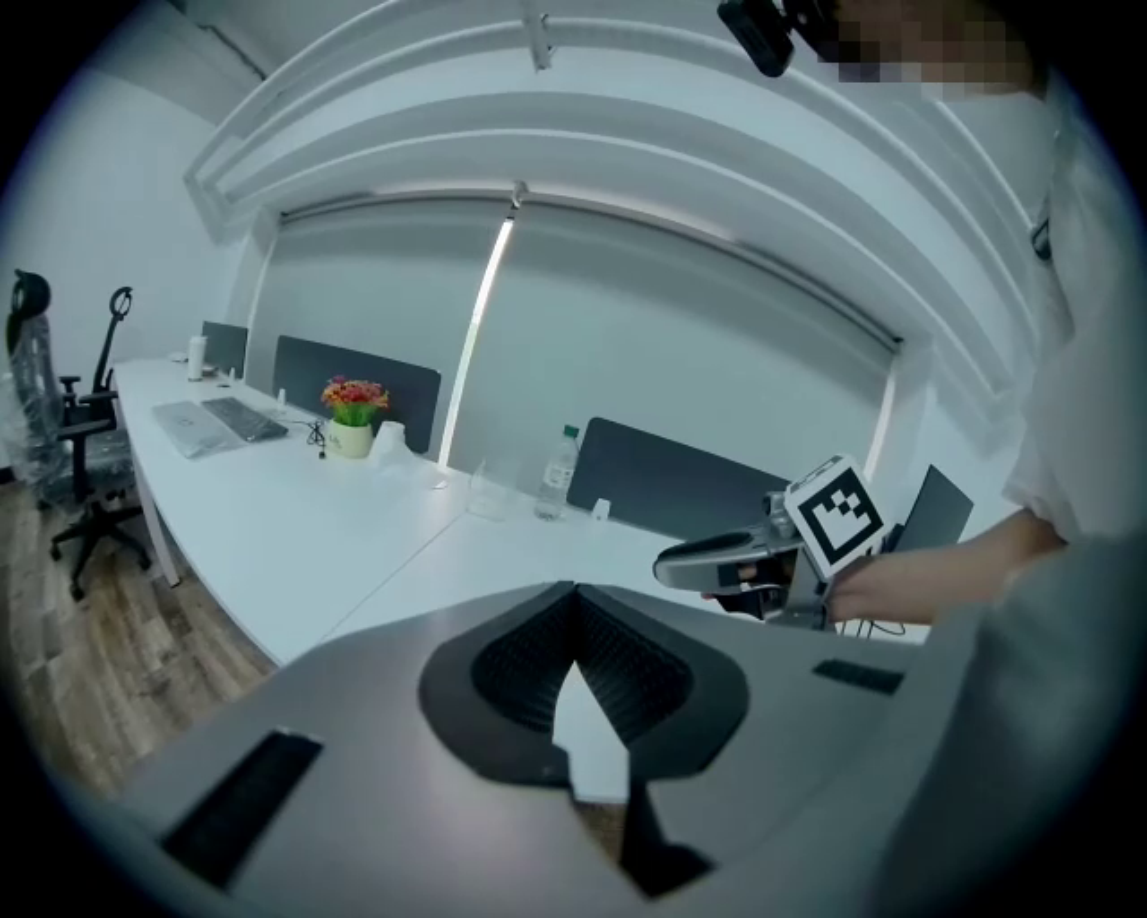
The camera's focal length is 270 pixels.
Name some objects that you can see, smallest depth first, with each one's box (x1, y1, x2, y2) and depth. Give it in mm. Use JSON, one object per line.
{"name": "potted flower plant", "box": [321, 377, 389, 459], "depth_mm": 550}
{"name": "clear plastic bottle", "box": [534, 425, 579, 520], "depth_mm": 572}
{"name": "dark gray desk divider", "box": [568, 418, 789, 540], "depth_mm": 659}
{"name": "gray window blind", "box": [450, 203, 893, 489], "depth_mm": 862}

